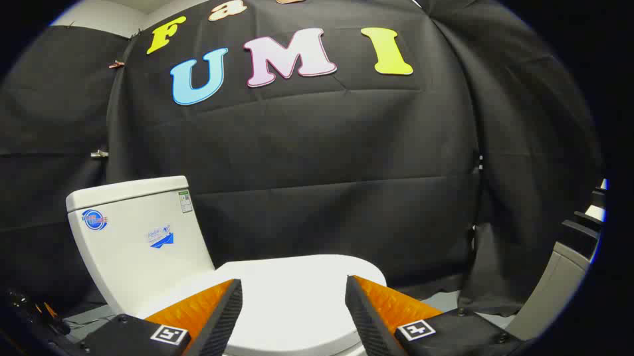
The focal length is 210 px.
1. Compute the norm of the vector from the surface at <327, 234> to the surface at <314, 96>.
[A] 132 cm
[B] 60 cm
B
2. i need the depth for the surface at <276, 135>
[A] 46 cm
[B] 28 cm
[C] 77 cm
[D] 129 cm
C
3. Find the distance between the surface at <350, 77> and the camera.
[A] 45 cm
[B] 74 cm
B
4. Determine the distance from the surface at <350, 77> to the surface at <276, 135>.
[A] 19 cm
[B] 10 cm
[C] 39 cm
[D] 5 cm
C
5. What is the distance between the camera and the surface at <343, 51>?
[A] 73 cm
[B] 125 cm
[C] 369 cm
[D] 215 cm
A
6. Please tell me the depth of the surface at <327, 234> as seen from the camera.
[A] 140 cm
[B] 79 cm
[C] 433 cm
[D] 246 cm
B
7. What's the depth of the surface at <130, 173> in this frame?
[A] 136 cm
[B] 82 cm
B
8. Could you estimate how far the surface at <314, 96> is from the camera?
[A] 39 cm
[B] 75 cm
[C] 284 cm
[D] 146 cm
B
